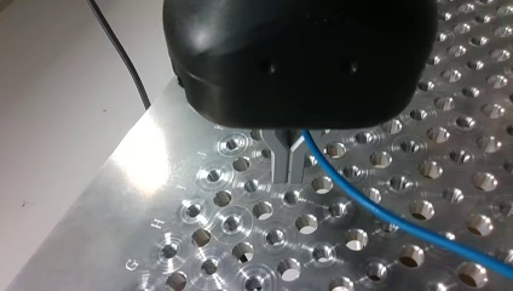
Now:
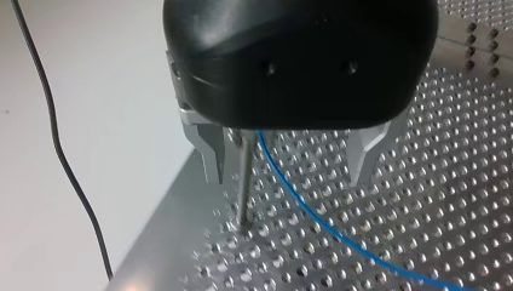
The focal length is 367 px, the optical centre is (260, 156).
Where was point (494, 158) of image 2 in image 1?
out of view
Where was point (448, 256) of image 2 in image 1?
out of view
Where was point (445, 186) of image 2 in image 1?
out of view
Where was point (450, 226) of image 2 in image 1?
out of view
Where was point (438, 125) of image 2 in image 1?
out of view
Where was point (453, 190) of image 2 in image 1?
out of view
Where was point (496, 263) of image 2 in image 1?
out of view
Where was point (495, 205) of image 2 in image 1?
out of view
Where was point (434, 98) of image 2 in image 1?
out of view
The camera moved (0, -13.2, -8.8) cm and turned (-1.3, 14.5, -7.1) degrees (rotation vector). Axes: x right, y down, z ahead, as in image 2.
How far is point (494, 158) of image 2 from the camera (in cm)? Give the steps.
In image 1: out of view, so can't triangulate
Depth by eye ≈ 38.3 cm
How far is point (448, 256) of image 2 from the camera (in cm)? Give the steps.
In image 1: out of view, so can't triangulate
Depth by eye ≈ 31.2 cm
